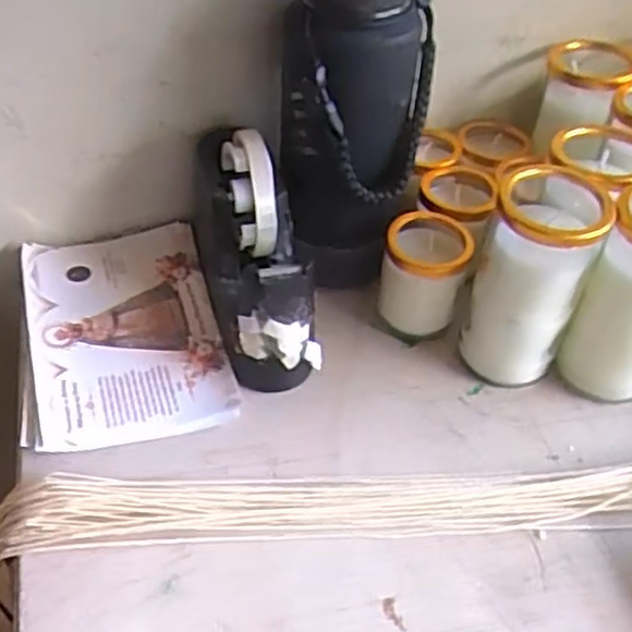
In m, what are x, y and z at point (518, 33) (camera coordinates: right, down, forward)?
(0.169, -0.237, 0.653)

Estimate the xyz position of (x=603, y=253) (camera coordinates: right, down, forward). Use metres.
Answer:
(0.182, -0.039, 0.495)

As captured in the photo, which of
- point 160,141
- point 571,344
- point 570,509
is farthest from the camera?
point 160,141

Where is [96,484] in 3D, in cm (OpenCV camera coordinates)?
(-13.8, 10.6, 46.2)

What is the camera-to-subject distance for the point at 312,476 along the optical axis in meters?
0.480

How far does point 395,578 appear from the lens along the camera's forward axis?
0.442 m

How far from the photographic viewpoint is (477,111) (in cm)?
68.9

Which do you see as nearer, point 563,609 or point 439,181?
point 563,609

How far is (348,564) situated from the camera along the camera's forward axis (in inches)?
17.52

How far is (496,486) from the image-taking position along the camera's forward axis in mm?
491

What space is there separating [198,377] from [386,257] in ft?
0.531

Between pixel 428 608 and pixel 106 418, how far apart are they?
0.790 ft

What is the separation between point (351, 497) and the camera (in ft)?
1.555

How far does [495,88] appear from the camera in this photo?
0.680m

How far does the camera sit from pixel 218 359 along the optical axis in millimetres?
549

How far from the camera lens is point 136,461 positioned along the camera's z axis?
19.07 inches

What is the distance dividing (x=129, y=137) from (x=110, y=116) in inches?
1.00

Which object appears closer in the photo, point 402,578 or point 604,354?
point 402,578

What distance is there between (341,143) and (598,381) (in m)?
0.246

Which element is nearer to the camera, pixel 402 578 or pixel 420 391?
pixel 402 578

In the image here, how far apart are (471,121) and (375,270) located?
175 mm

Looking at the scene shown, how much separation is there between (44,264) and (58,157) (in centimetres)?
8.8

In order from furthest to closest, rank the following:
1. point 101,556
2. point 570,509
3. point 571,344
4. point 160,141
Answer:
point 160,141 → point 571,344 → point 570,509 → point 101,556
